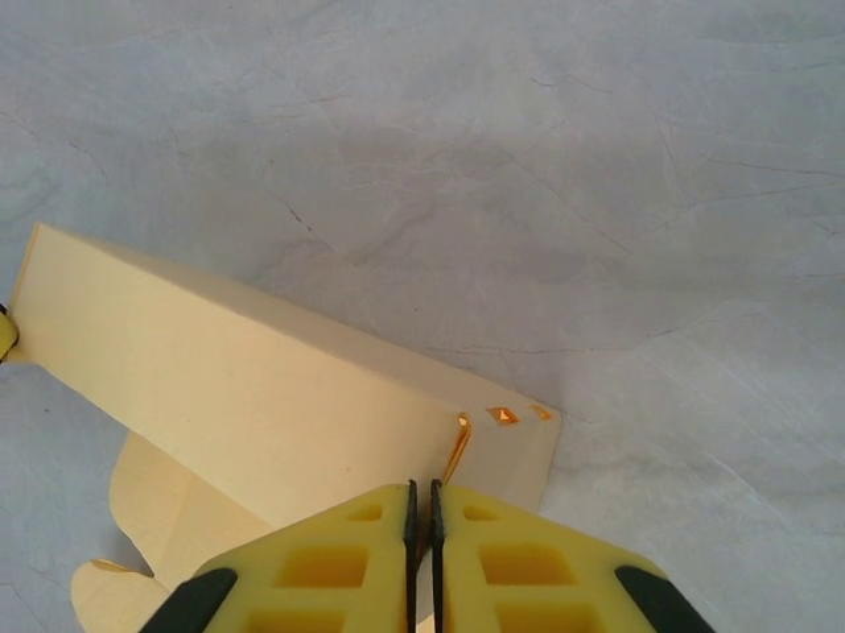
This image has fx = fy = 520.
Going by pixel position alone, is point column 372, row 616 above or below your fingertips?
below
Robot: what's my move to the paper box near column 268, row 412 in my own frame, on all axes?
1.2 inches to the left; 0.4 inches up; 0.6 inches forward
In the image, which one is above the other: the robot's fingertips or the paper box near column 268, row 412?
the paper box near column 268, row 412
